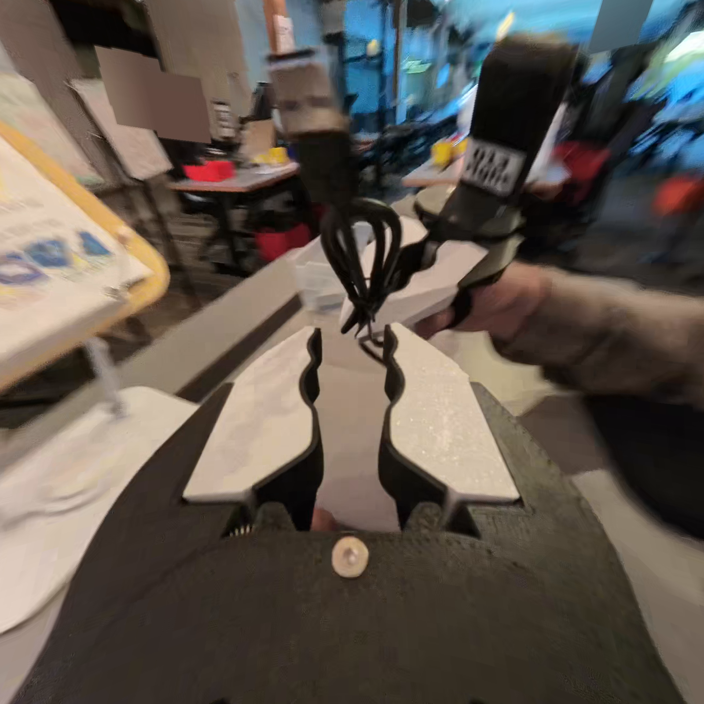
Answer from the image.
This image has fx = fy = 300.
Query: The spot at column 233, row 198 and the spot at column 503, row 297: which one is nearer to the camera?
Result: spot at column 503, row 297
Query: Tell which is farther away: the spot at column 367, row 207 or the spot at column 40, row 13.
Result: spot at column 40, row 13
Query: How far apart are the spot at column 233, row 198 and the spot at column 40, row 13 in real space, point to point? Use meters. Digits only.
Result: 5.63
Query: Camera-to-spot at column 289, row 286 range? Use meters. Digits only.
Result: 0.64
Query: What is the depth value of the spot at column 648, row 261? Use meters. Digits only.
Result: 2.34
